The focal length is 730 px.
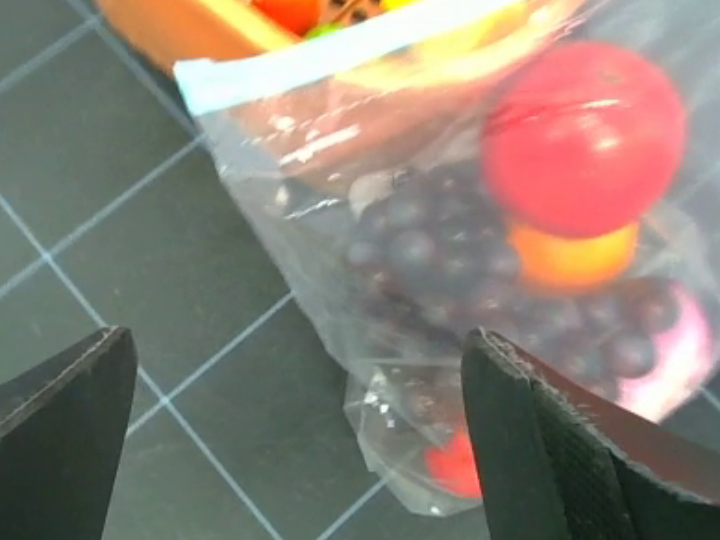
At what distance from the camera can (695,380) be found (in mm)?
320

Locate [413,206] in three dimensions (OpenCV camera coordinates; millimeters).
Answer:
(19, -23, 264)

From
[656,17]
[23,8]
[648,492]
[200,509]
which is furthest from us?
[23,8]

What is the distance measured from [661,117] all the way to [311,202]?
146mm

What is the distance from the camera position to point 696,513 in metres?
0.067

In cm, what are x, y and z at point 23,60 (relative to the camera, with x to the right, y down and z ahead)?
(-20.1, -12.5, 41.6)

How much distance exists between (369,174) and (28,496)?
0.171 m

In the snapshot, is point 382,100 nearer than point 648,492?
No

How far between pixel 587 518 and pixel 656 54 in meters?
0.237

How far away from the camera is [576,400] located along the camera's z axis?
0.365ft

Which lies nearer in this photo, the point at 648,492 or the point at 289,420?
the point at 648,492

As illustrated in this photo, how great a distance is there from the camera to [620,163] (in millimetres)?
281

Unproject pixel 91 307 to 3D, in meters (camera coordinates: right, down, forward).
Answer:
(-0.145, 0.020, 0.381)

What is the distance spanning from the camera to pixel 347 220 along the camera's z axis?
0.245 meters

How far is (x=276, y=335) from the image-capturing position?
38.5cm

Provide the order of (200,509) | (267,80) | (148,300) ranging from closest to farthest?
(267,80), (200,509), (148,300)

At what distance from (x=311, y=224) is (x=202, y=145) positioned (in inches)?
7.86

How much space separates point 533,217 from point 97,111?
10.33 inches

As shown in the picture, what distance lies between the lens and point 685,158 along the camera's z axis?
0.294m

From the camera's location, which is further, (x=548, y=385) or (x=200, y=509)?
(x=200, y=509)

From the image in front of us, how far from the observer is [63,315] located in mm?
378

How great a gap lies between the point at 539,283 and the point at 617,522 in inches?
8.71

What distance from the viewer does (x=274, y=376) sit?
0.380 metres
